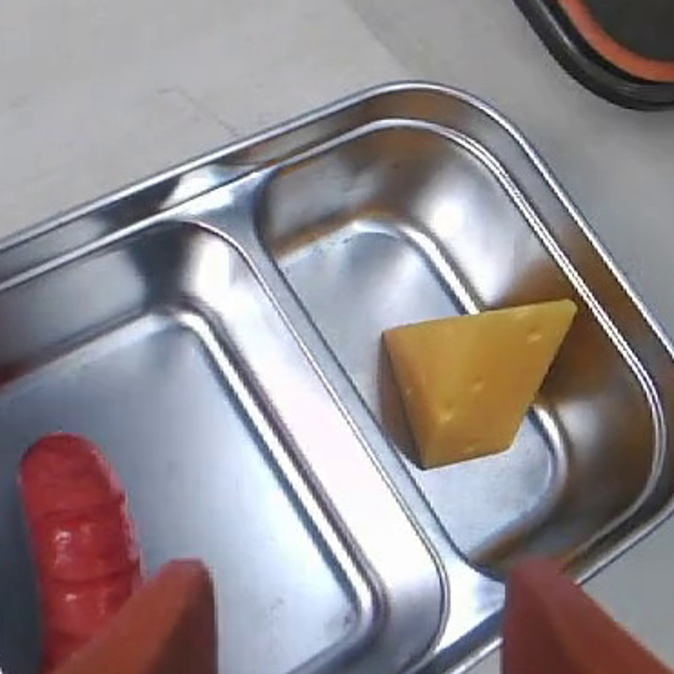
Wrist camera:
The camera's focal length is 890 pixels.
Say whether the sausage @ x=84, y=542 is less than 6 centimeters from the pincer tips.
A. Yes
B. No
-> B. No
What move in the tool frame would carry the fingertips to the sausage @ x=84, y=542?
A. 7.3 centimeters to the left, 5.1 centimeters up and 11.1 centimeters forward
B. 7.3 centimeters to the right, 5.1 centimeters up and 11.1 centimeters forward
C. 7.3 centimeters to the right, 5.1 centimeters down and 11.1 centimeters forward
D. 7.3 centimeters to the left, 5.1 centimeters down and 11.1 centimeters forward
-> D. 7.3 centimeters to the left, 5.1 centimeters down and 11.1 centimeters forward
